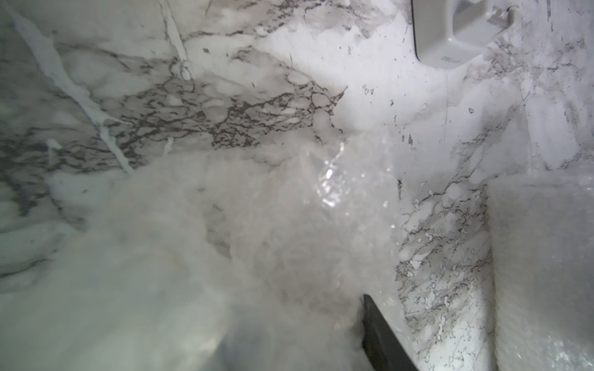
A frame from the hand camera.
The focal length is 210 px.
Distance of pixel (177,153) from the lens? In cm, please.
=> About 9.7cm from the camera.
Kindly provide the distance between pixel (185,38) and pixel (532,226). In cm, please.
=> It comes to 27.0cm.
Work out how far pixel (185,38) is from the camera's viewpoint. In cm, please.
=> Looks like 9.7cm.
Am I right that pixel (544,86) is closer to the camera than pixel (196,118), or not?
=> no
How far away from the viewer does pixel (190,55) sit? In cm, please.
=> Looks like 9.9cm.
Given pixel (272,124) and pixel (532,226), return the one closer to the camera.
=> Pixel (272,124) sits closer.
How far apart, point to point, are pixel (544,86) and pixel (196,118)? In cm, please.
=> 36.4cm
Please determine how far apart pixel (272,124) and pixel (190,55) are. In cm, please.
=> About 4.8cm, straight-line.
